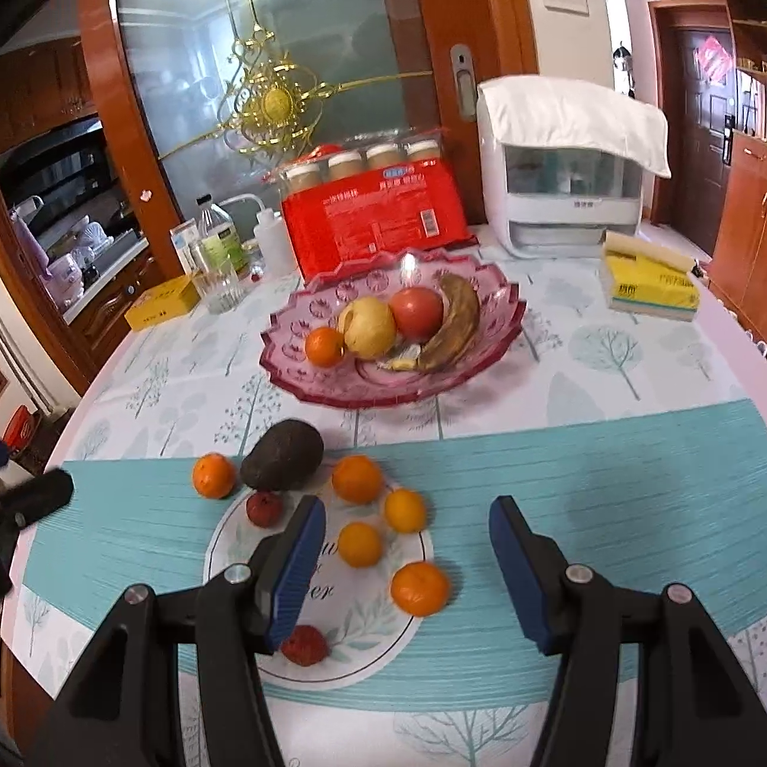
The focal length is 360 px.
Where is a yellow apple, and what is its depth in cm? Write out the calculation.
Location: (371, 328)
Edges: (343, 338), (393, 318)
Apparent size = sqrt((393 - 343)^2 + (338 - 318)^2) = 54 px
Real size: about 5.5 cm
Distance from the camera = focal length * real size / apparent size = 360 * 5.5 / 54 = 36.7 cm
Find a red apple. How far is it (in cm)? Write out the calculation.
Location: (419, 313)
Edges: (395, 321), (443, 305)
Apparent size = sqrt((443 - 395)^2 + (321 - 305)^2) = 51 px
Real size: about 5.4 cm
Distance from the camera = focal length * real size / apparent size = 360 * 5.4 / 51 = 38.1 cm
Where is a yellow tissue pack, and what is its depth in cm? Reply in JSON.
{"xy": [652, 285], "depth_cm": 36.5}
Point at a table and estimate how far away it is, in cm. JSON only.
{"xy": [613, 356], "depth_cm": 35.9}
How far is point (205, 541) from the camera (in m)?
0.285
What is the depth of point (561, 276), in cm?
47.8
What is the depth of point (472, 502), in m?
0.280
